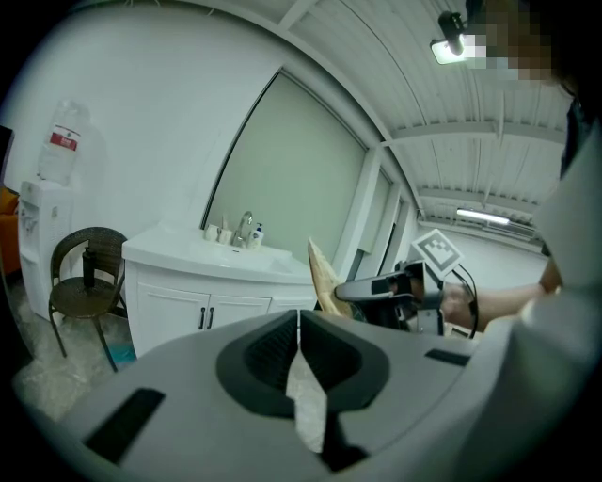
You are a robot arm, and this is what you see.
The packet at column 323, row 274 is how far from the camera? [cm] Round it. approximately 20 cm
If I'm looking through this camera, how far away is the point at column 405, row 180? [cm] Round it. approximately 242 cm
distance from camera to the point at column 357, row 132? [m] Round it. approximately 1.57 m
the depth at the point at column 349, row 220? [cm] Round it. approximately 181 cm
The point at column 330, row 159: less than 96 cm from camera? no
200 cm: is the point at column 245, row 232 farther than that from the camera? no
